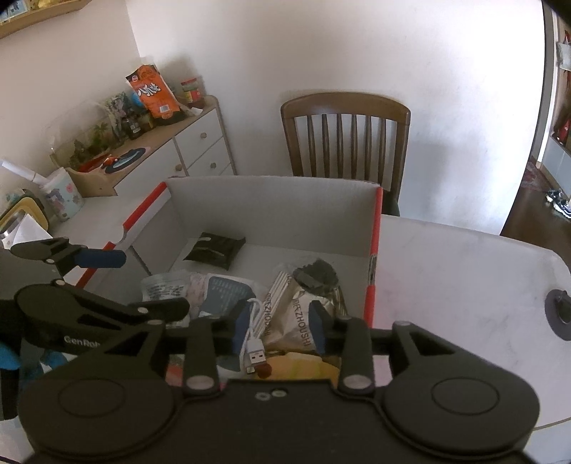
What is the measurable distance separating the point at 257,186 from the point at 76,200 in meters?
0.590

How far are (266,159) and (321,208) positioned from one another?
2.869 ft

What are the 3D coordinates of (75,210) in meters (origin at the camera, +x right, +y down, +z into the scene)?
(-0.552, -0.091, 0.554)

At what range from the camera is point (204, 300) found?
0.786ft

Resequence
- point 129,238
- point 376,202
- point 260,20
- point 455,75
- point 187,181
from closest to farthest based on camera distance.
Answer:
point 376,202, point 129,238, point 187,181, point 455,75, point 260,20

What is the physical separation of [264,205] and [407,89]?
0.755m

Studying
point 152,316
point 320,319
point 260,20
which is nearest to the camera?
point 320,319

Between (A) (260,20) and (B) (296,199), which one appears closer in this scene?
(B) (296,199)

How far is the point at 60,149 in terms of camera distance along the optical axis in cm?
57.6

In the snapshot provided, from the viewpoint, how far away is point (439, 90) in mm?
656

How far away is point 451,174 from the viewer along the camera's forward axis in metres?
0.851

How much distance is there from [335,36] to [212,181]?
73.1 cm

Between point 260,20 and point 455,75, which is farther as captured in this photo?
point 260,20

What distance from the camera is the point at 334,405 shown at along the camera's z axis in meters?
0.050

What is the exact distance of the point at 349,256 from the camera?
32.0cm

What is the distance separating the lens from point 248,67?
31.86 inches

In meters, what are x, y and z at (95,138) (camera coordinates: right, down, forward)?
(-0.623, -0.356, 0.682)

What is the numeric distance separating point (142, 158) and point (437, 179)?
40.91 inches

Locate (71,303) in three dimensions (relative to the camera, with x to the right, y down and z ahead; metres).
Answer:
(-0.120, 0.034, 0.115)

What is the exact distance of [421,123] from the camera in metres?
0.765

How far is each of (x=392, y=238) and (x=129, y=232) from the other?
0.330 m

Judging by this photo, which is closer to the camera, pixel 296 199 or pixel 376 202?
pixel 376 202

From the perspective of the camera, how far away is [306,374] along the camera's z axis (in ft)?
0.576
